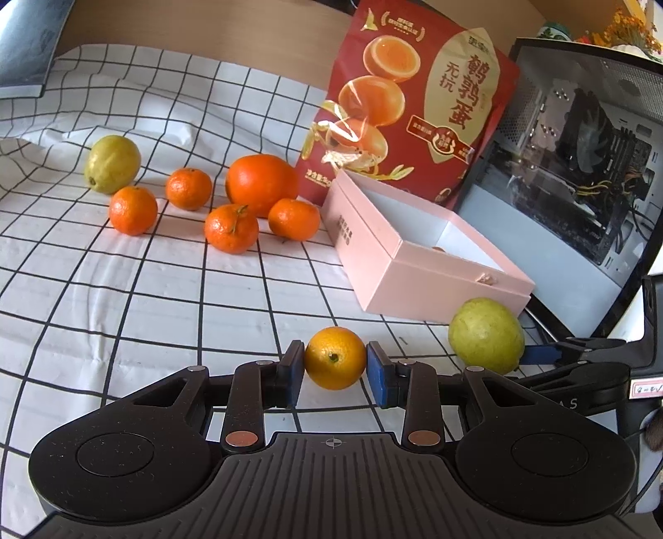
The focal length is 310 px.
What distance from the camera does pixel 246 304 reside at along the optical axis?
204 millimetres

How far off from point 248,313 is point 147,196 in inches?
5.01

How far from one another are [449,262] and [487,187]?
36.7 centimetres

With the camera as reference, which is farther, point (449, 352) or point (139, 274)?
point (449, 352)

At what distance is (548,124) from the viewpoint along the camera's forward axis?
1.106ft

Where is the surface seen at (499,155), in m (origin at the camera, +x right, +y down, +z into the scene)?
(0.305, -0.215, 0.476)

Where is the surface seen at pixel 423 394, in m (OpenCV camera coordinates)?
(0.025, 0.034, 0.080)

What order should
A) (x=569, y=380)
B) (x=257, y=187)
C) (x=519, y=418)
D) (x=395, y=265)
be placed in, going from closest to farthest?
(x=519, y=418), (x=569, y=380), (x=395, y=265), (x=257, y=187)

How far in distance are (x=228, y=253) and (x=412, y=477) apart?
22.9 centimetres

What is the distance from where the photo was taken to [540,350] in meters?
0.227

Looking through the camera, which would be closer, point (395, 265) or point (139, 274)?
point (139, 274)

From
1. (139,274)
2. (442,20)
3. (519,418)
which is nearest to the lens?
(519,418)

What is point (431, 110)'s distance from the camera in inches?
14.60

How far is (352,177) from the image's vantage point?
383mm

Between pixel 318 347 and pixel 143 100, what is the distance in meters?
0.390

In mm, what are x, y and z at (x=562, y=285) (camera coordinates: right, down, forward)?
(288, 15, 309)

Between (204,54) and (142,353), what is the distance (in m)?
0.426

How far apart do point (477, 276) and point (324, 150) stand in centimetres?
27.0

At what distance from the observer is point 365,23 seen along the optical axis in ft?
1.054

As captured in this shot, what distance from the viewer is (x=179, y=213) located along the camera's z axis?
270 millimetres

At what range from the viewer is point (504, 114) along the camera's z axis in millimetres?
427

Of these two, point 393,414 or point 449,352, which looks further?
point 449,352

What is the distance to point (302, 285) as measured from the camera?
0.250 meters
